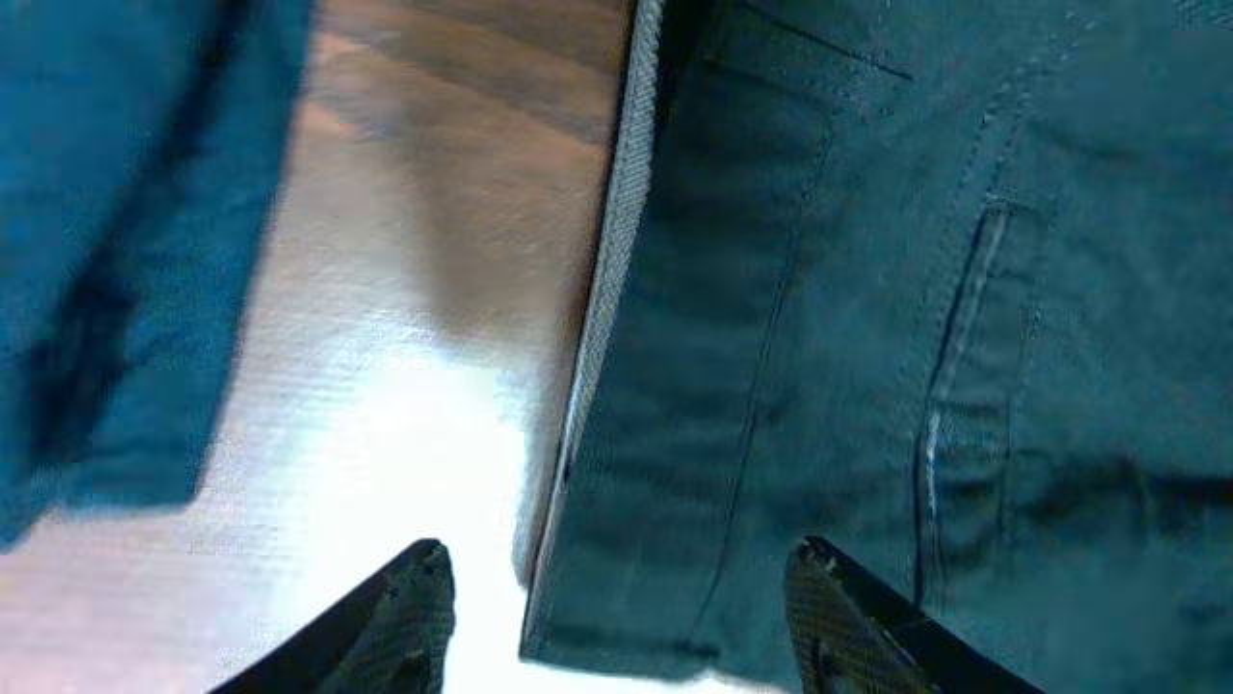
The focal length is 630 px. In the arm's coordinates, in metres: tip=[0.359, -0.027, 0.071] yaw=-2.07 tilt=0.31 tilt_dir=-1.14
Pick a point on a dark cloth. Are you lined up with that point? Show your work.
Dark cloth: pixel (918, 376)
Where the gripper would land: (563, 413)
Offset right in the image ~ 0.103 m
Offset up in the image ~ 0.008 m
Image right, in the arm's axes = (cos(yaw), sin(yaw)) = (cos(-2.07), sin(-2.07)) = (-0.479, -0.878)
Image up, in the arm's axes = (-sin(yaw), cos(yaw)) = (0.878, -0.479)
Move = offset right * image right + offset up * image up = 0.103 * (-0.479, -0.878) + 0.008 * (0.878, -0.479) = (-0.042, -0.094) m
Target = tip + move = (0.359, -0.027) + (-0.042, -0.094) = (0.317, -0.121) m
Length of the move = sqrt((-0.042)**2 + (-0.094)**2) = 0.103 m
Lined up (within 0.02 m)? 0.103 >= 0.02, so no
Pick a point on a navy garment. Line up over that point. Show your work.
Navy garment: pixel (147, 85)
Where the gripper would land: (563, 413)
Offset right in the image ~ -0.076 m
Offset up in the image ~ 0.075 m
Image right, in the arm's axes = (cos(yaw), sin(yaw)) = (cos(-2.07), sin(-2.07)) = (-0.479, -0.878)
Image up, in the arm's axes = (-sin(yaw), cos(yaw)) = (0.878, -0.479)
Move = offset right * image right + offset up * image up = -0.076 * (-0.479, -0.878) + 0.075 * (0.878, -0.479) = (0.102, 0.031) m
Target = tip + move = (0.359, -0.027) + (0.102, 0.031) = (0.461, 0.004) m
Length of the move = sqrt(0.102**2 + 0.031**2) = 0.107 m
Lined up before moving (within 0.02 m)? 0.107 >= 0.02, so no
